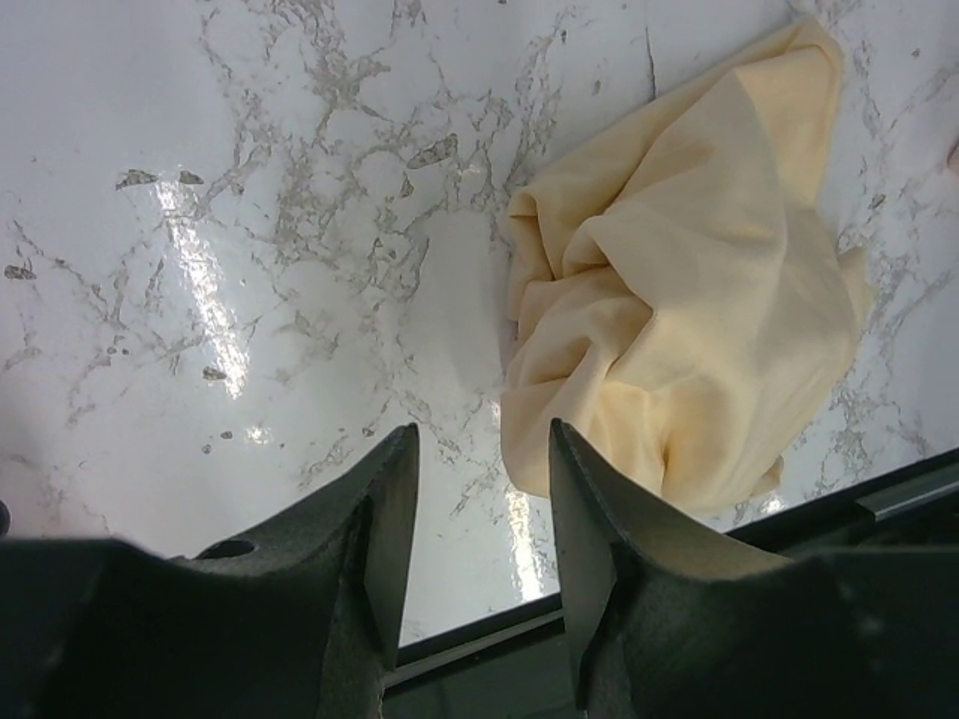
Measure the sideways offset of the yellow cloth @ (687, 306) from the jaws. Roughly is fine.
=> 6 centimeters right
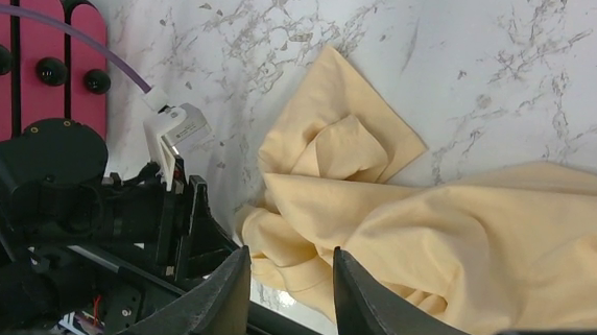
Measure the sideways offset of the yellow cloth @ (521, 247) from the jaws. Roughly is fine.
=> 19 centimeters right
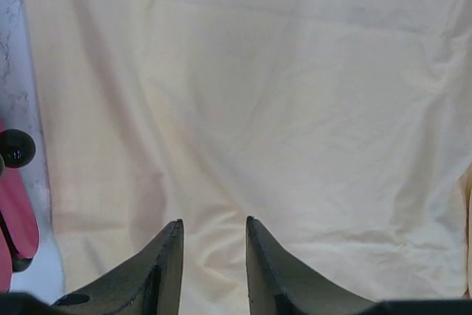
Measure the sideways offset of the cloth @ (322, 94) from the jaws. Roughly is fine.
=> 10 centimeters right
